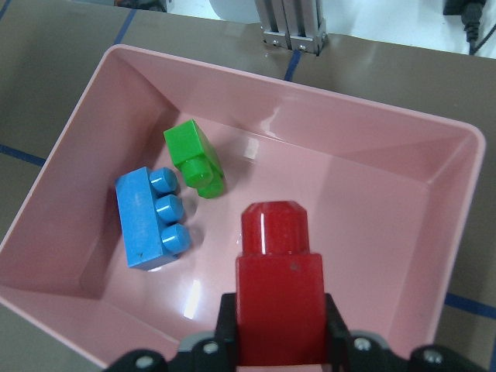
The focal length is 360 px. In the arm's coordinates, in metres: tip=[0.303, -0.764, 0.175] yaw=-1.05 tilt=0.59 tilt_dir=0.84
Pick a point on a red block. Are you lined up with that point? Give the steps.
Red block: pixel (280, 280)
Where the gripper would land: (307, 335)
Gap right in the picture ≈ 0.008 m, ignoring height (the point only appears left of the landing spot because of the viewpoint)
Gap up in the picture ≈ 0.008 m
Picture right, in the arm's axes = (cos(yaw), sin(yaw)) = (cos(-1.05), sin(-1.05)) = (0.498, -0.867)
Picture up, in the arm's axes = (-sin(yaw), cos(yaw)) = (0.867, 0.498)
Move = gap right × picture right + gap up × picture up = 0.008 × (0.498, -0.867) + 0.008 × (0.867, 0.498) = (0.011, -0.003) m
Goal = tip + move = (0.303, -0.764) + (0.011, -0.003) = (0.314, -0.767) m
Length of the move = √(0.011² + (-0.003)²) = 0.011 m
Lined up (within 0.02 m)? 0.011 < 0.02, so yes
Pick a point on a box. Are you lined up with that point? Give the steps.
Box: pixel (381, 174)
Where the gripper would land: (307, 335)
Gap right in the picture ≈ 0.083 m
Gap up in the picture ≈ 0.138 m
Picture right, in the arm's axes = (cos(yaw), sin(yaw)) = (cos(-1.05), sin(-1.05)) = (0.498, -0.867)
Picture up, in the arm's axes = (-sin(yaw), cos(yaw)) = (0.867, 0.498)
Move = gap right × picture right + gap up × picture up = 0.083 × (0.498, -0.867) + 0.138 × (0.867, 0.498) = (0.161, -0.003) m
Goal = tip + move = (0.303, -0.764) + (0.161, -0.003) = (0.464, -0.767) m
Length of the move = √(0.161² + (-0.003)²) = 0.161 m
Lined up (within 0.02 m)? 0.161 ≥ 0.02, so no
